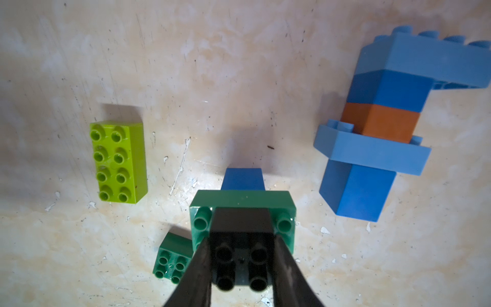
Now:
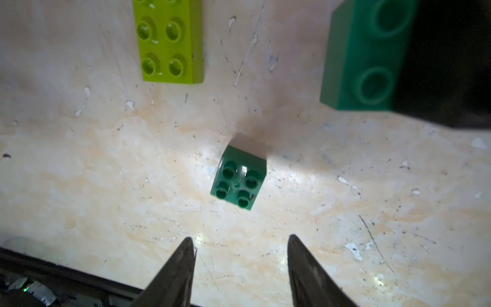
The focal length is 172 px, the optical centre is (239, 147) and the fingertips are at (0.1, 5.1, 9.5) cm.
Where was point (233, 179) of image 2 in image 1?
[168, 263]
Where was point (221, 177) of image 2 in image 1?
[159, 262]
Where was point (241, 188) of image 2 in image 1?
[175, 269]
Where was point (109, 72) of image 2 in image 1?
[76, 182]
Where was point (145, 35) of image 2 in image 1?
[102, 179]
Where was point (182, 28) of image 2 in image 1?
[127, 176]
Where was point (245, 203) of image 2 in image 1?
[177, 280]
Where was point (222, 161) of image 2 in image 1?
[159, 251]
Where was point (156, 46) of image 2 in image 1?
[109, 182]
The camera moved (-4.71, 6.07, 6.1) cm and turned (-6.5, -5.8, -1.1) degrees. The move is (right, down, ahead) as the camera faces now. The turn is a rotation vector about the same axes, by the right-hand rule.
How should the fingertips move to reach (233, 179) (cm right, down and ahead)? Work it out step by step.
In image 1: (168, 263)
Lens distortion: small, but non-square pixels can throw off triangulation
Estimated depth: about 11.5 cm
Right of the camera = (x - centre x) * depth / focal length = (233 - 239) * 11.5 / 172 = -0.4 cm
Down from the camera = (y - centre y) * depth / focal length = (179 - 147) * 11.5 / 172 = 2.1 cm
From the fingertips = (right, down, depth) - fingertips = (-0.4, 2.1, 11.5) - (0.1, 5.1, 9.5) = (-0.5, -3.0, 2.0) cm
Between the fingers? no
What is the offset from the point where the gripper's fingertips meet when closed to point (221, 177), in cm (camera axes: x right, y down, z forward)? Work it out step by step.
In image 1: (159, 262)
Lens distortion: small, but non-square pixels can throw off triangulation
Estimated depth: about 11.5 cm
Right of the camera = (x - centre x) * depth / focal length = (221 - 239) * 11.5 / 172 = -1.2 cm
Down from the camera = (y - centre y) * depth / focal length = (177 - 147) * 11.5 / 172 = 2.0 cm
From the fingertips = (right, down, depth) - fingertips = (-1.2, 2.0, 11.5) - (0.1, 5.1, 9.5) = (-1.3, -3.1, 2.0) cm
Between the fingers? no
